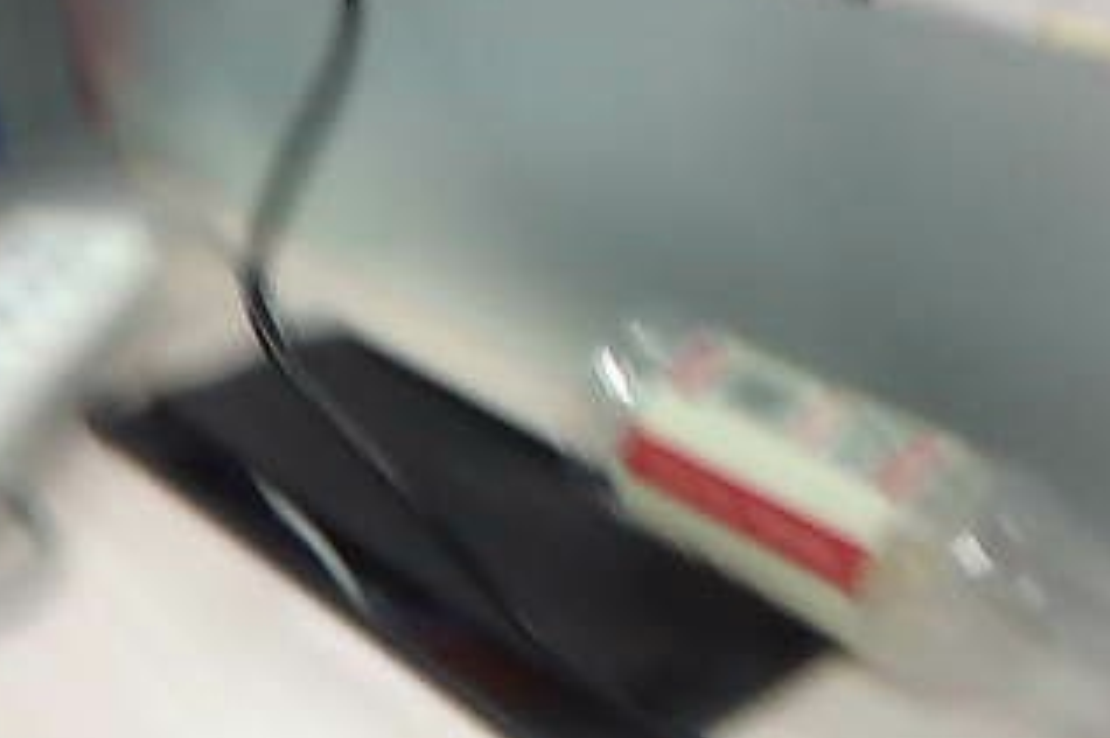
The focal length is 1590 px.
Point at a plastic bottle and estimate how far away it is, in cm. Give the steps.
Pixel: (926, 554)
Endpoints: (869, 659), (984, 458)
Span in the image = √((984 - 869)² + (659 - 458)²) = 232 px
Actual span ≈ 6.1 cm
Depth = focal length × actual span / span in the image = 1590 × 6.1 / 232 = 41.8 cm
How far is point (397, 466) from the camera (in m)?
0.532
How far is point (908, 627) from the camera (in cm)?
42.6
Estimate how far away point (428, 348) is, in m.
0.613
